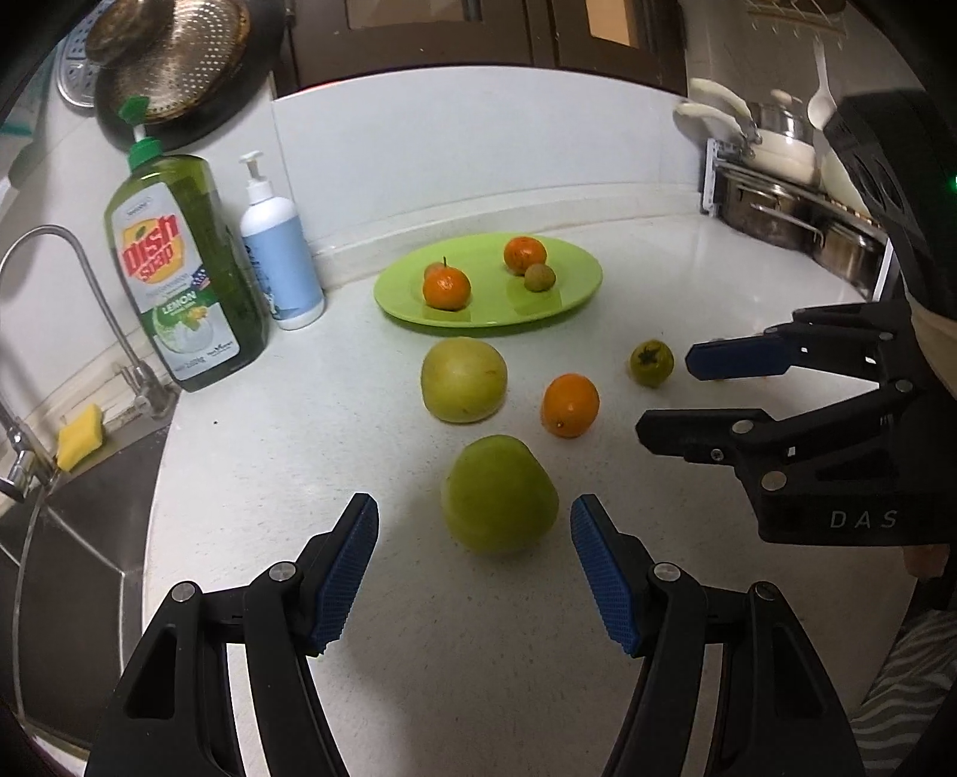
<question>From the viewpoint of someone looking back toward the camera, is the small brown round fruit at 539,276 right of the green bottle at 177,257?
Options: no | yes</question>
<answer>no</answer>
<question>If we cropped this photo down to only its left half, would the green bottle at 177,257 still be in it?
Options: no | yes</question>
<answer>yes</answer>
